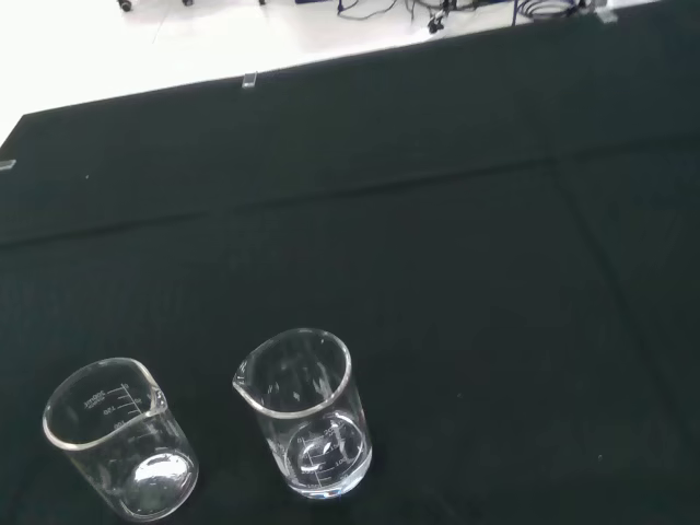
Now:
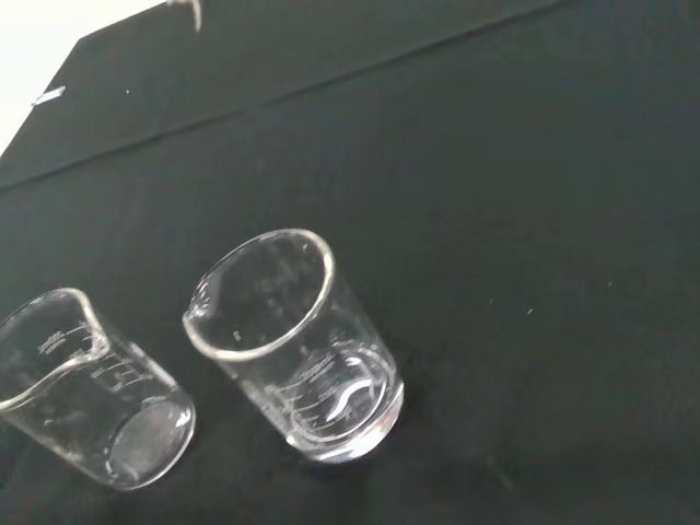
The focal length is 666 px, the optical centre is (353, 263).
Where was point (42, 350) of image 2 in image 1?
[86, 405]
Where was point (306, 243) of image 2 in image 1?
[327, 337]
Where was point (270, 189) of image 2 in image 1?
[242, 283]
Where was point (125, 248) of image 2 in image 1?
[107, 321]
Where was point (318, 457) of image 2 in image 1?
[309, 495]
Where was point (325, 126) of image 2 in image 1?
[286, 235]
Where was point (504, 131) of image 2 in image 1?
[431, 259]
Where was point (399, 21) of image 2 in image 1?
[341, 157]
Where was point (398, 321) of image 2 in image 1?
[362, 395]
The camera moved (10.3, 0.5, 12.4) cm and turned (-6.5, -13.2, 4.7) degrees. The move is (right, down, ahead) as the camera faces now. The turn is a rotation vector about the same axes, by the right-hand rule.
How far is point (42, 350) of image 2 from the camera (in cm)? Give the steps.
In image 1: (86, 405)
Lens distortion: small
Without the rotation = (86, 405) rotated by (6.5, 13.2, -4.7) degrees = (263, 335)
Disparity in x = 263 - 42 = 221 px
Pixels from centre = 263 - 353 = -90 px
Depth = (focal length · move right - pixels from centre · move ahead) / disparity = (666 · 10.3 - (-90) · 12.4) / 221 = (6859.8 - (-1116)) / 221 = 7975.8 / 221 = 36.1 cm
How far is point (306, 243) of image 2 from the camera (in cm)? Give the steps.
In image 1: (327, 337)
Lens distortion: small
Without the rotation = (327, 337) rotated by (6.5, 13.2, -4.7) degrees = (485, 257)
Disparity in x = 485 - 306 = 179 px
Pixels from centre = 485 - 353 = 132 px
Depth = (focal length · move right - pixels from centre · move ahead) / disparity = (666 · 10.3 - 132 · 12.4) / 179 = (6859.8 - 1636.8) / 179 = 5223 / 179 = 29.2 cm
